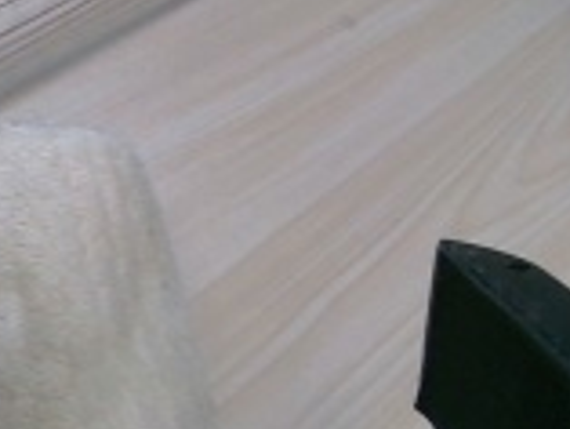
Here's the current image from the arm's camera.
- what depth is point (154, 274) at
Roughly is fine. Don't use digits.
- fifteen centimetres
- please estimate depth for point (168, 56)
Roughly is fine. Don't use digits.
- twenty-four centimetres
- Along the viewing direction, how far away is point (350, 307)? Roughly is fine. Don't use digits.
- twenty-four centimetres
- Point (332, 419) — depth? Roughly is fine. Don't use digits.
- twenty-two centimetres
- Estimate the distance from the camera to point (248, 190). Roughly is fine. Don't use digits.
- twenty-four centimetres
